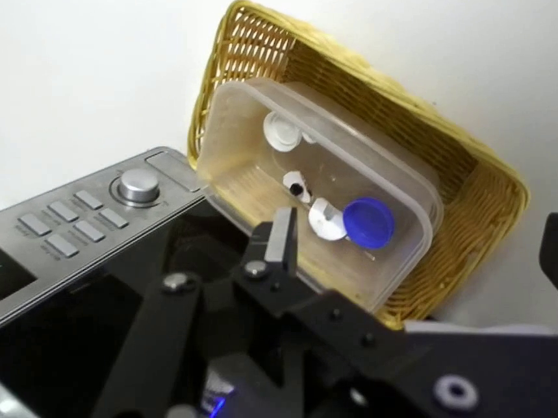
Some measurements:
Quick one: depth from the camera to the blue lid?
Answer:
approximately 33.9 cm
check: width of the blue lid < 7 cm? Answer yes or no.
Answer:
yes
